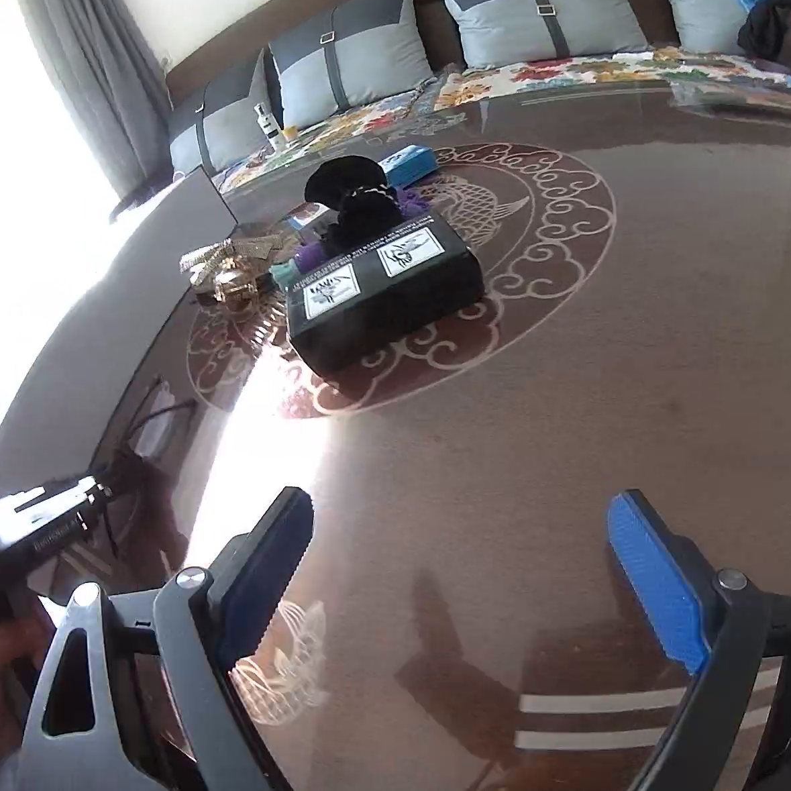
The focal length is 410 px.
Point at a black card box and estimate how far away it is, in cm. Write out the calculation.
Position in the image: (411, 277)
Opposite edges: (290, 337), (468, 248)
Size in pixels = √((468 − 290)² + (337 − 248)²) = 199 px
Real size ≈ 10.0 cm
Depth = focal length × real size ÷ size in pixels = 410 × 10.0 ÷ 199 = 20.6 cm
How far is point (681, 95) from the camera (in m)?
0.35
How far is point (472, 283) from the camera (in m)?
0.21
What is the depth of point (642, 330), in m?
0.18
